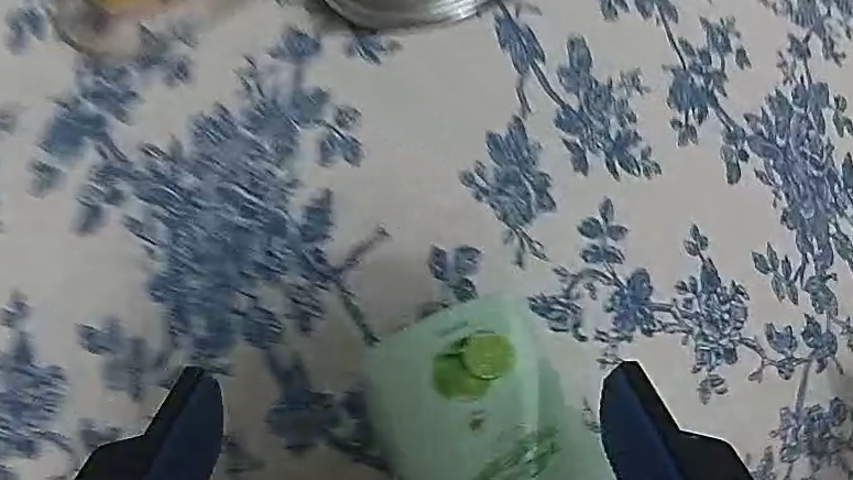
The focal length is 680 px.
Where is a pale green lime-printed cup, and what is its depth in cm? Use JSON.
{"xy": [490, 437], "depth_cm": 14.4}
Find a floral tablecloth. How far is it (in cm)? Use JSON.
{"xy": [746, 72], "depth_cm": 26.6}
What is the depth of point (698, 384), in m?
0.209
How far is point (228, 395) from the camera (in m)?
0.184
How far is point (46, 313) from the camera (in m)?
0.182
